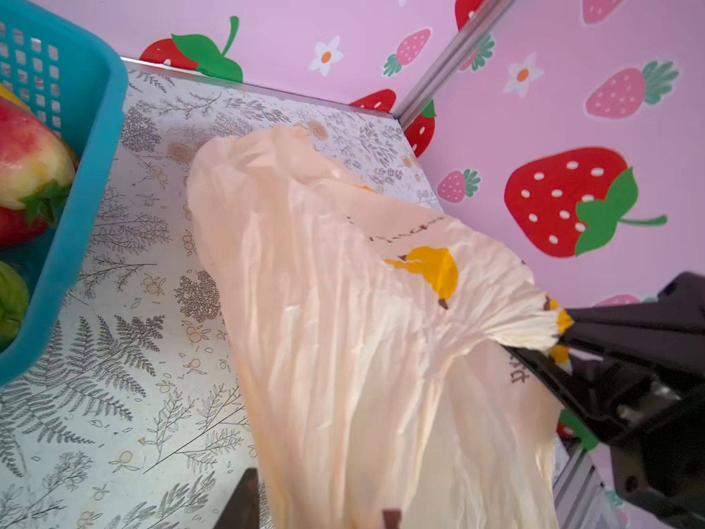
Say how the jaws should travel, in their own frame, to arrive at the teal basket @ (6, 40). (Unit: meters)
It's 0.218 meters left, 0.143 meters up and 0.234 meters forward in the gripper's frame.
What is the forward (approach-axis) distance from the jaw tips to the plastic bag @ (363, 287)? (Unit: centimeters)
The plastic bag @ (363, 287): 4.4 centimeters.
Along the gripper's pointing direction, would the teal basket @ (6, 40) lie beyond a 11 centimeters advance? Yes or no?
yes
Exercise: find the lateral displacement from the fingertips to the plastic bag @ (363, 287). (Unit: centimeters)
About 2.2 centimeters right, I think.
